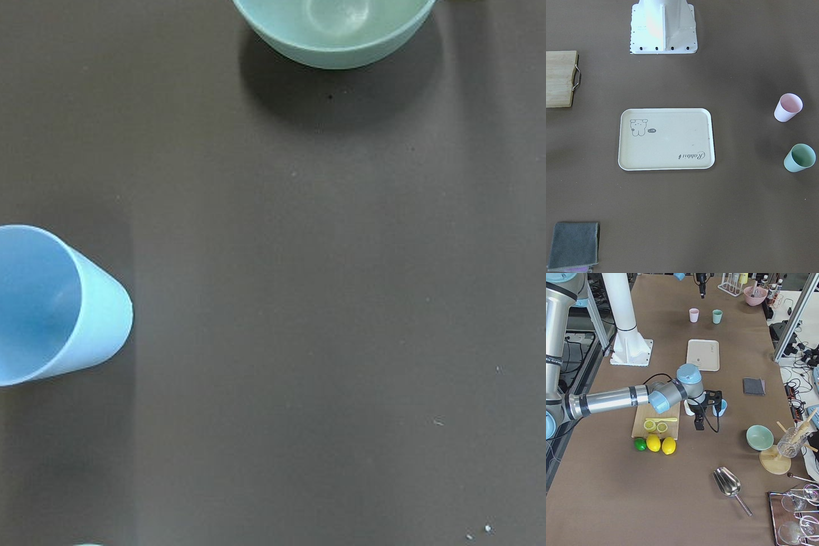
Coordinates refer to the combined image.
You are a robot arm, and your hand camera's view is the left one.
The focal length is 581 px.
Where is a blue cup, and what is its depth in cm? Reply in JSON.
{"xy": [35, 307], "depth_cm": 34.7}
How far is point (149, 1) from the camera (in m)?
0.405
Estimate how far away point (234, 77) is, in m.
0.389
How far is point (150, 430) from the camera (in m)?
0.338
